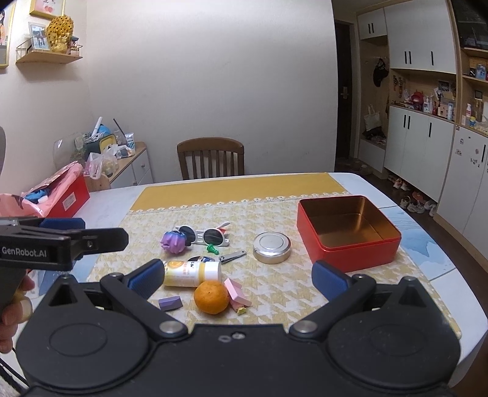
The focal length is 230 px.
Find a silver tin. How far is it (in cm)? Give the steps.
Location: (271, 246)
Endpoints: (253, 248), (290, 248)
Size in the image = 290 − 253 = 37 px
Real size ≈ 7.3 cm
Depth = focal length × real size / size in the image = 230 × 7.3 / 37 = 45.4 cm
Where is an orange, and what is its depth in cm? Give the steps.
Location: (211, 297)
Endpoints: (193, 297), (230, 297)
Size in the image = 230 − 193 = 37 px
Real size ≈ 5.4 cm
Depth = focal length × real size / size in the image = 230 × 5.4 / 37 = 33.6 cm
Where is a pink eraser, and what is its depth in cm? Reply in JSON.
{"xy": [236, 293], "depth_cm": 32.1}
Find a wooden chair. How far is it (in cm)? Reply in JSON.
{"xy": [210, 158], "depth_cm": 137.3}
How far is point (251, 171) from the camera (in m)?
1.506
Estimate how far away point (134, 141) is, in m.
1.322
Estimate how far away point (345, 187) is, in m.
0.689
